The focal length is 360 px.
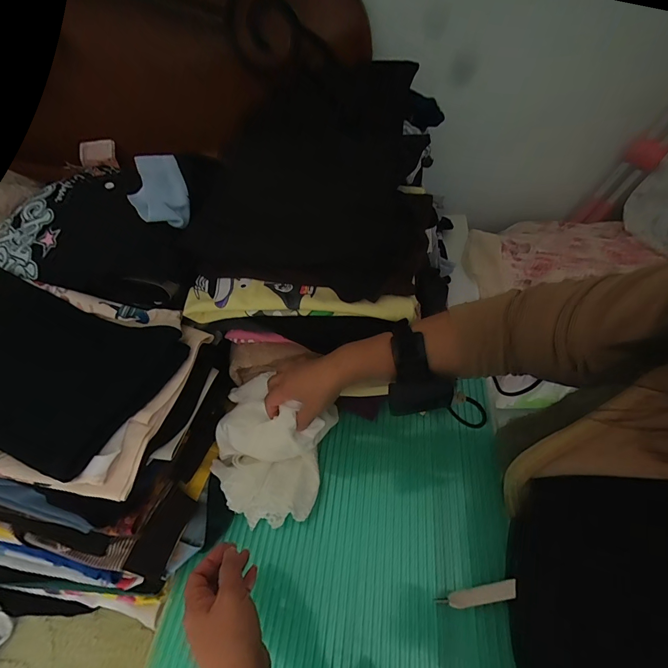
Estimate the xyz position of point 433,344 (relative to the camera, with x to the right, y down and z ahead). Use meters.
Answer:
(0.110, 0.012, 0.393)

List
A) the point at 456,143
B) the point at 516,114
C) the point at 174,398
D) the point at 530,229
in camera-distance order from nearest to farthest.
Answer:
the point at 174,398, the point at 516,114, the point at 456,143, the point at 530,229

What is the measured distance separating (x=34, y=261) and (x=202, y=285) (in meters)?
0.23

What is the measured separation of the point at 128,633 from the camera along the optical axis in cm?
46.9

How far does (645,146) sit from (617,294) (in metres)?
0.73

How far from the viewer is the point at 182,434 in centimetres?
44.9

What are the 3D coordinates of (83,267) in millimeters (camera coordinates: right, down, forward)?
(-354, -94, 501)

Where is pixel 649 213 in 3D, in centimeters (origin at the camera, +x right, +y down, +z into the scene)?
(67.7, -25.9, 76.3)

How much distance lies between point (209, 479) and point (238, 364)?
0.562 ft

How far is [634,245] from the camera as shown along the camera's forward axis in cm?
73.3

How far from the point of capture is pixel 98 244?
0.50 meters

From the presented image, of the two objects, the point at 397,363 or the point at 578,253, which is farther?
the point at 578,253

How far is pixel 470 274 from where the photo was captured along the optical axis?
71.4 centimetres

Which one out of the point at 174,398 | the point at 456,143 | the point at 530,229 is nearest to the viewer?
the point at 174,398

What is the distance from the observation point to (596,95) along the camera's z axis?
1.904ft

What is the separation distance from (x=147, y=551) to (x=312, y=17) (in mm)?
813

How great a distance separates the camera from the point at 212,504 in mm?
502

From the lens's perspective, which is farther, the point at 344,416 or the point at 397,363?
the point at 344,416

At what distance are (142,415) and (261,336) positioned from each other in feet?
0.62

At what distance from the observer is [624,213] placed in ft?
2.64

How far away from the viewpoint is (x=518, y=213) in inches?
40.09

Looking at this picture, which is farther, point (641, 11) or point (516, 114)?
point (516, 114)

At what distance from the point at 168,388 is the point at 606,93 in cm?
81.9
